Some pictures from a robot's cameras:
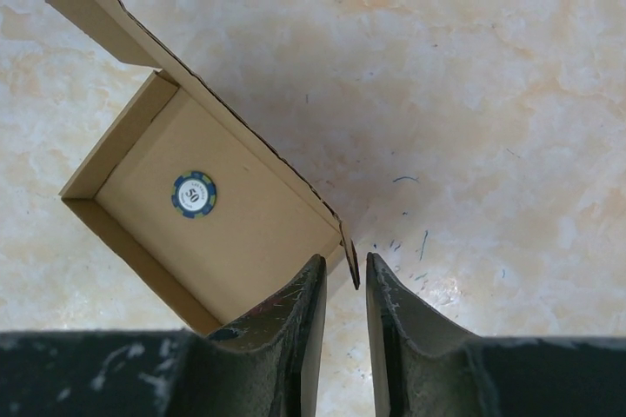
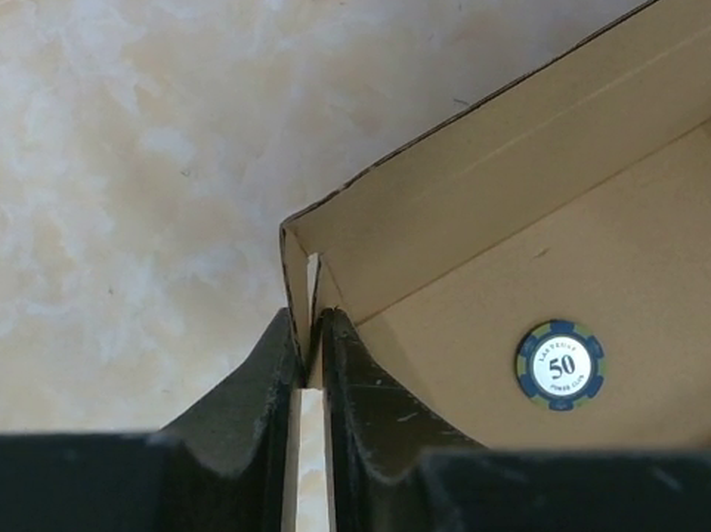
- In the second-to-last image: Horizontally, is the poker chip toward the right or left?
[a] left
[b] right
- a
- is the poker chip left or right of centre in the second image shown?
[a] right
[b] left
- a
